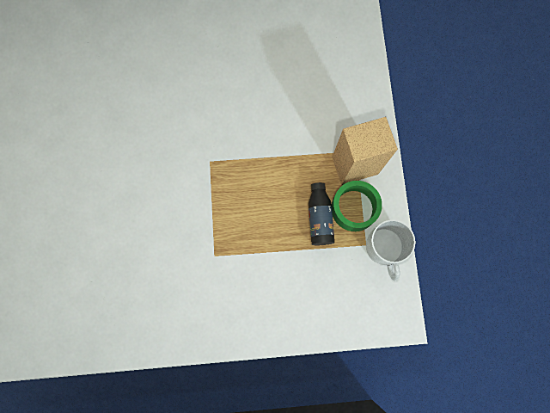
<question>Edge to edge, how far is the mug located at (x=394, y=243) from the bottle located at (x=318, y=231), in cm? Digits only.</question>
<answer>6.4</answer>
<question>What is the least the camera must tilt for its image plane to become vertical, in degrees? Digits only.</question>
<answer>79</answer>
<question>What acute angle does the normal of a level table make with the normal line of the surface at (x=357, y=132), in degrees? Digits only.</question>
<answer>0</answer>
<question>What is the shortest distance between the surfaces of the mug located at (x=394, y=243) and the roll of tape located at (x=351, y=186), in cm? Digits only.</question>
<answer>1.0</answer>
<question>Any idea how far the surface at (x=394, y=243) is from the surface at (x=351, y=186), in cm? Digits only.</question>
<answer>14.9</answer>
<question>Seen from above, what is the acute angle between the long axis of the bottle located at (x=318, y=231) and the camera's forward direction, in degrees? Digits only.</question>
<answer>5</answer>
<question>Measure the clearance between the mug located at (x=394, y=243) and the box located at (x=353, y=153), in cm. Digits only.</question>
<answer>10.7</answer>
